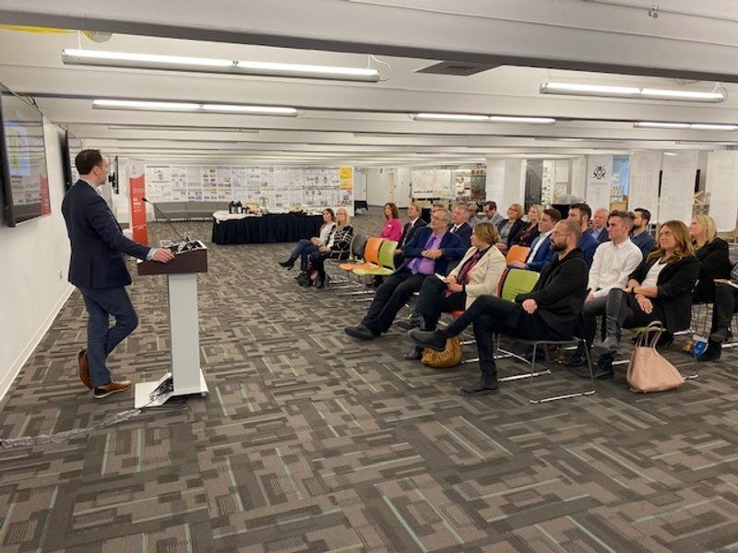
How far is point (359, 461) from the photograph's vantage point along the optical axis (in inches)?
123

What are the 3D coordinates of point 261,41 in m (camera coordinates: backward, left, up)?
(-3.45, 0.65, 1.43)

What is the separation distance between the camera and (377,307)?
5.70 meters

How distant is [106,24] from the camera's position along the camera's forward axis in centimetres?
304

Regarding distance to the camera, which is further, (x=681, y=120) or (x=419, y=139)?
(x=419, y=139)

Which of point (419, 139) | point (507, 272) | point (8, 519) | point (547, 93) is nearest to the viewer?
point (8, 519)

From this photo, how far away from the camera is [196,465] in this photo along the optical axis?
308cm

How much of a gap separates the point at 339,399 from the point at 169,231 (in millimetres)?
16283

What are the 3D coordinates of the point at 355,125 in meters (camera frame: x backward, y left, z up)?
(-9.59, 0.23, 2.54)

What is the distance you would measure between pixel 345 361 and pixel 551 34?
298cm

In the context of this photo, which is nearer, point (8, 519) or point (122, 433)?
point (8, 519)

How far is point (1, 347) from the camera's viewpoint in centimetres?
409

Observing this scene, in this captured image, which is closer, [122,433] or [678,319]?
[122,433]

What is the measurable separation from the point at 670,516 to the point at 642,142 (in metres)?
14.1

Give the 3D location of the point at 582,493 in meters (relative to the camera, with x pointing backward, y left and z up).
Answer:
(-2.80, -1.05, -1.07)

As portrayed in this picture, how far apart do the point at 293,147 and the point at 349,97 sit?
7.40m

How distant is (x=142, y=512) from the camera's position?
265 centimetres

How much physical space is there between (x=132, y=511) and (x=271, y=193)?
2156 centimetres

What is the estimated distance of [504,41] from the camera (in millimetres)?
3900

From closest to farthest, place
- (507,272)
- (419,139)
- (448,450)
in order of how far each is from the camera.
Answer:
(448,450)
(507,272)
(419,139)

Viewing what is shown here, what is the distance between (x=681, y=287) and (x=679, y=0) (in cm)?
215

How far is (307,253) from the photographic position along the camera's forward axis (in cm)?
871

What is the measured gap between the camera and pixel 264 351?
518cm
